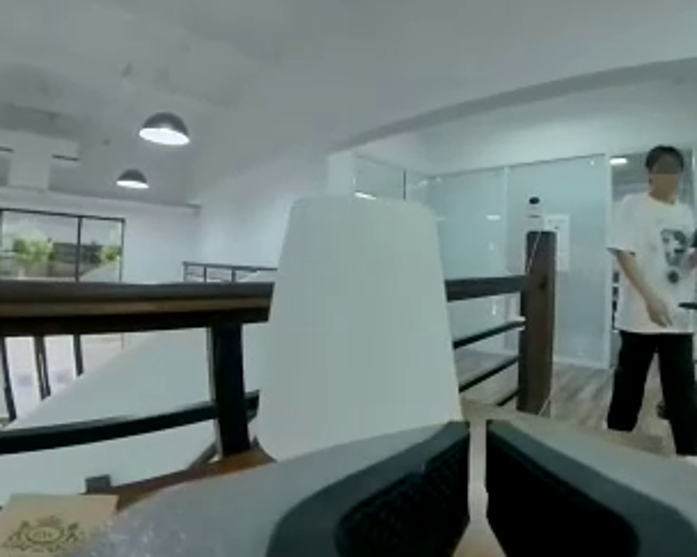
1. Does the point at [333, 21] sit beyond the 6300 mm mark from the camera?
no
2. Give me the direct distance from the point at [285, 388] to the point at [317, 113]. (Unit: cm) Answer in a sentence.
The straight-line distance between the point at [285, 388] and the point at [317, 113] is 359.4 cm.
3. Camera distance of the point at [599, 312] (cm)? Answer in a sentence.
The point at [599, 312] is at a depth of 298.9 cm.
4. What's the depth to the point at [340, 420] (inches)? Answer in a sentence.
Seen from the camera, the point at [340, 420] lies at a depth of 8.5 in.
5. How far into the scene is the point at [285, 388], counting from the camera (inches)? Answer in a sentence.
The point at [285, 388] has a depth from the camera of 9.2 in.
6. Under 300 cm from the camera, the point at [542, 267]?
yes
